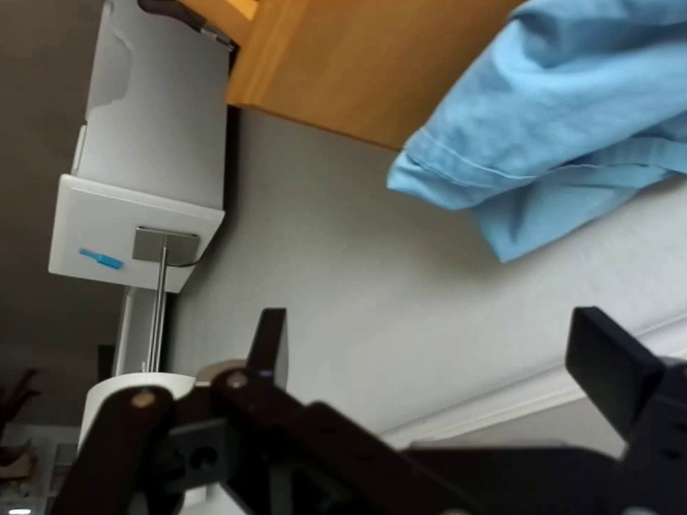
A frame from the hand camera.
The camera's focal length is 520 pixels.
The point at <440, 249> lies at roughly 20.8 inches from the camera.
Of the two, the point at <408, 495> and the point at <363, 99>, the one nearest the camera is the point at <408, 495>.
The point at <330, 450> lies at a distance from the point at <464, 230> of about 17.1 inches.
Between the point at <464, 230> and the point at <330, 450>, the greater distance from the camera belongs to the point at <464, 230>.
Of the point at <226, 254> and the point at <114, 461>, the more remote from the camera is the point at <226, 254>.
